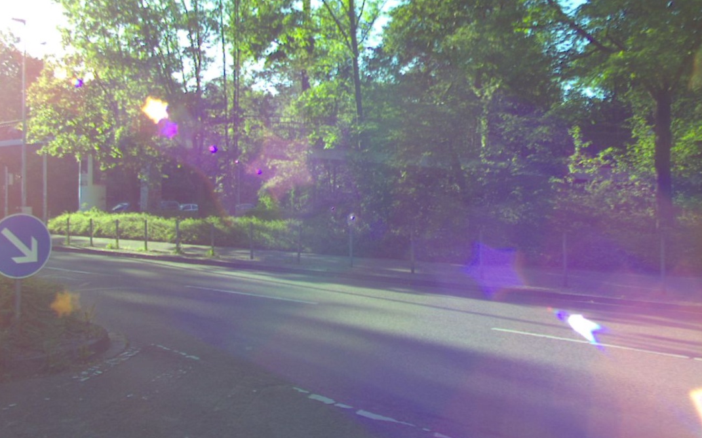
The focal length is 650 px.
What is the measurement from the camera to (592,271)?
45.9 ft

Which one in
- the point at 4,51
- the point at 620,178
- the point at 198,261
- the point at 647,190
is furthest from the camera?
the point at 4,51

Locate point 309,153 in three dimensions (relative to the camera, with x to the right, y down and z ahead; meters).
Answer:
(-1.80, -2.69, 27.47)

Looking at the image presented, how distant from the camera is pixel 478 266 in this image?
15.2 m

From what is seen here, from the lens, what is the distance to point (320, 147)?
2718cm

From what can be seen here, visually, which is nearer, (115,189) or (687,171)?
(687,171)

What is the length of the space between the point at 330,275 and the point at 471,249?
369 centimetres

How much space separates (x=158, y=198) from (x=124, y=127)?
1423 cm

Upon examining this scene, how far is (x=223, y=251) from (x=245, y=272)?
5.14 metres

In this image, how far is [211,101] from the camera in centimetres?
2345

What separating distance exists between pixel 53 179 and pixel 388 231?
157ft

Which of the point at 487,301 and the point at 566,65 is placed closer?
the point at 487,301

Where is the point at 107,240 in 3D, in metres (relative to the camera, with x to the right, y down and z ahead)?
(-9.50, 0.83, 24.95)

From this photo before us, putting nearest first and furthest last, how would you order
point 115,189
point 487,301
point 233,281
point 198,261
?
point 487,301
point 233,281
point 198,261
point 115,189

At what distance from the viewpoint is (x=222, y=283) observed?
12.1m

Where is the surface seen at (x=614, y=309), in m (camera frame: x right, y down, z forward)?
(3.74, 1.24, 9.73)

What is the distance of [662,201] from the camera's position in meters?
16.8

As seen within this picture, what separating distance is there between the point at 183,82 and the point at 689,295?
1797 cm

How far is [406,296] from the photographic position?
10.8 metres

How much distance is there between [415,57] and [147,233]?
14850 millimetres

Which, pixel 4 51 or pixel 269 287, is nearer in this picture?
pixel 269 287

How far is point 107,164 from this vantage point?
28.3 m

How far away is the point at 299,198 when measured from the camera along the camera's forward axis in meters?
42.0
